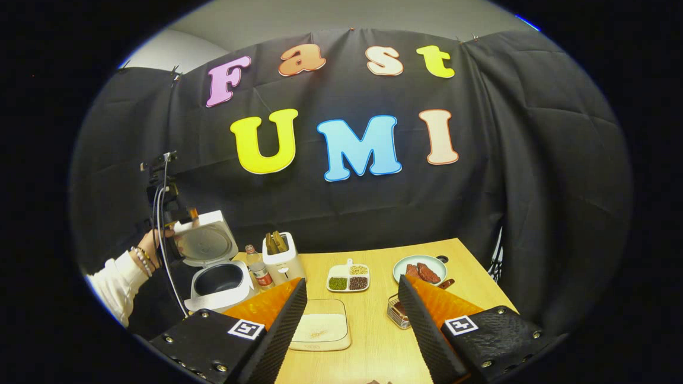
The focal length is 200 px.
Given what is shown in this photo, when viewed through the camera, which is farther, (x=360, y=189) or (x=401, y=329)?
(x=360, y=189)

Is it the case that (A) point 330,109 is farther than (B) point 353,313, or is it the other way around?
(A) point 330,109

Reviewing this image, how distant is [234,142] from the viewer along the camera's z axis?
757 millimetres

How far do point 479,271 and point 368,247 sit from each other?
0.55 metres

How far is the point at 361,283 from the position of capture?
2.017ft

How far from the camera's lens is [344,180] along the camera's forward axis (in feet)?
2.71

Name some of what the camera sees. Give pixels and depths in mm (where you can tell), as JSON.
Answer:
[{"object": "flat tray", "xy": [322, 330], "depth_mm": 409}, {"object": "rice cooker", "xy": [217, 282]}, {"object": "wooden table", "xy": [377, 351]}, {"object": "white toaster", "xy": [283, 259], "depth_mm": 600}]

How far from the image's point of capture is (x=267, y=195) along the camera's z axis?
838mm

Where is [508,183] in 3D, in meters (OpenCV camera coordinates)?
(0.835, -0.064, 0.684)

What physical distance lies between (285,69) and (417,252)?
3.735 ft

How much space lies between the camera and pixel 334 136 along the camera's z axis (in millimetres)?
774

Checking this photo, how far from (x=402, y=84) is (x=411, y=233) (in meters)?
0.83

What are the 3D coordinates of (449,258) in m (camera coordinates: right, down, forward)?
(0.452, 0.313, 0.664)

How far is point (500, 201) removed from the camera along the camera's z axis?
760mm

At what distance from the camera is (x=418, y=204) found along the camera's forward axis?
85.0 cm

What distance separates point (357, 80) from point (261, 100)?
44.2 cm

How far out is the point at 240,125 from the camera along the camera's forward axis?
2.426 ft

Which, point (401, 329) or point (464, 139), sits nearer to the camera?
point (401, 329)
